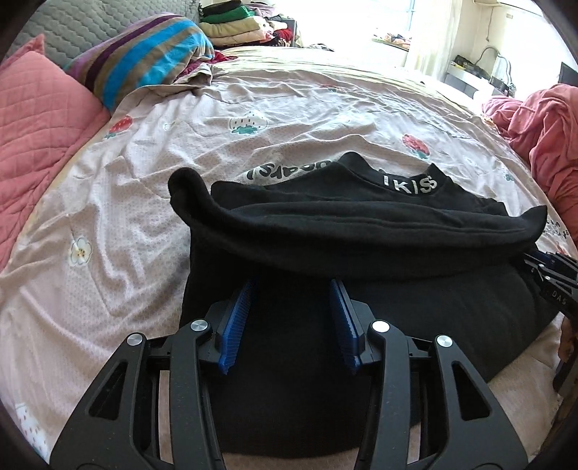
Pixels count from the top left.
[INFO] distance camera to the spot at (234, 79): 452 mm
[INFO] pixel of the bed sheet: (126, 202)
